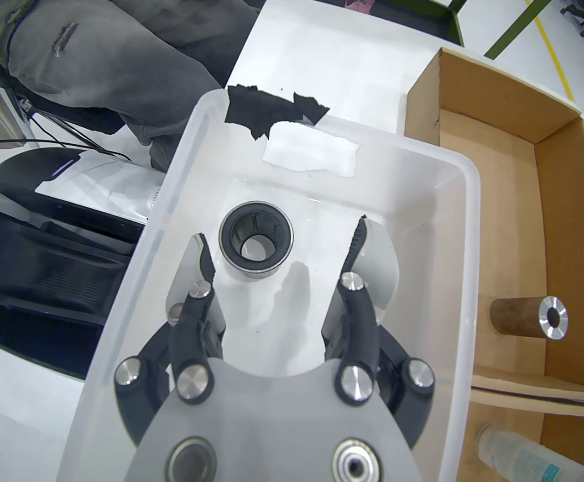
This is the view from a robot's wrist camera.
Of the surface at (x=479, y=107) and the surface at (x=355, y=46), the more distant from the viewpoint is the surface at (x=355, y=46).
Checking the surface at (x=56, y=95) against the surface at (x=489, y=112), the one with less depth is the surface at (x=489, y=112).
The surface at (x=425, y=225) has a depth from the camera of seventeen centimetres.
Along the camera's viewing axis, the surface at (x=60, y=28) is twenty-nine centimetres out.
